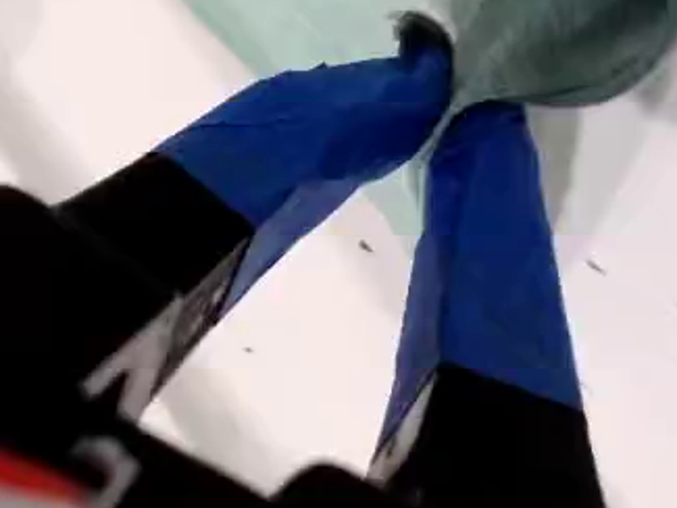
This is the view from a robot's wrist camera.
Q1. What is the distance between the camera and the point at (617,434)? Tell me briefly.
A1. I'd estimate 237 millimetres.

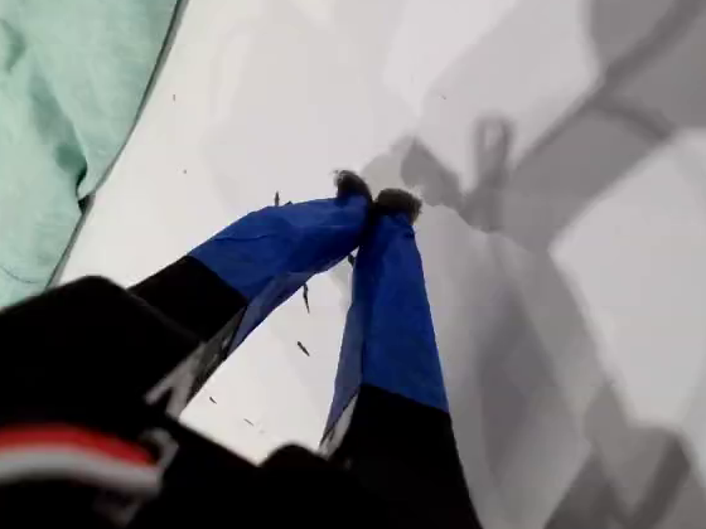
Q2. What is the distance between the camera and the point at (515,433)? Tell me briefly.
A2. I'd estimate 172 millimetres.

